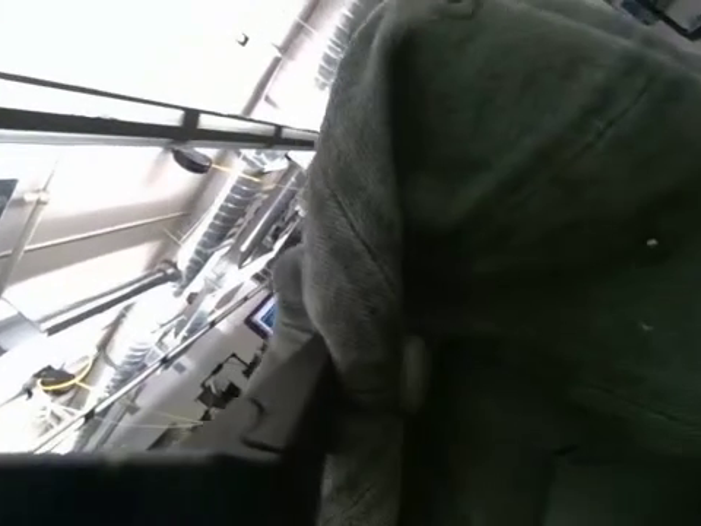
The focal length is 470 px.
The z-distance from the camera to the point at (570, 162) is 9.6 centimetres.
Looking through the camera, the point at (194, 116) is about 205.3 centimetres away.
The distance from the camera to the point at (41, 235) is 301.4 centimetres.
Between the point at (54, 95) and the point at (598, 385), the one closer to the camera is the point at (598, 385).
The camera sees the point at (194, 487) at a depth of 3.6 centimetres.
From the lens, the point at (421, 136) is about 10.1 centimetres away.
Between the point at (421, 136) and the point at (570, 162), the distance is 3.0 centimetres.
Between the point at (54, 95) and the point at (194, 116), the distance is 76.1 centimetres.
